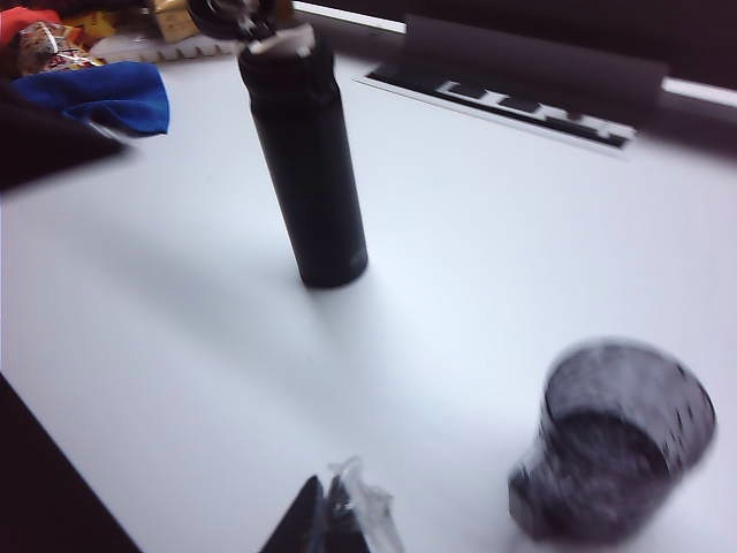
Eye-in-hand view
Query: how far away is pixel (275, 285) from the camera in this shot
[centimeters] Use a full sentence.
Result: The z-distance from the camera to pixel (275, 285) is 47.1 centimeters.
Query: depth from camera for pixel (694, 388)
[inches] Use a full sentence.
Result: In camera coordinates, pixel (694, 388) has a depth of 10.2 inches.
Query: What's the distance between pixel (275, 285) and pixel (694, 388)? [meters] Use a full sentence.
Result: distance from pixel (275, 285) to pixel (694, 388) is roughly 0.329 meters
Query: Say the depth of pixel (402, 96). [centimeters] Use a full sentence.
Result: Looking through the camera, pixel (402, 96) is about 68.3 centimeters away.
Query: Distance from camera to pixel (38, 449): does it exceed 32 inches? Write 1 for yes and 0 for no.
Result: 0
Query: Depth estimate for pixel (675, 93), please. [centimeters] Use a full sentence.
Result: Along the camera's viewing axis, pixel (675, 93) is 61.3 centimeters out.
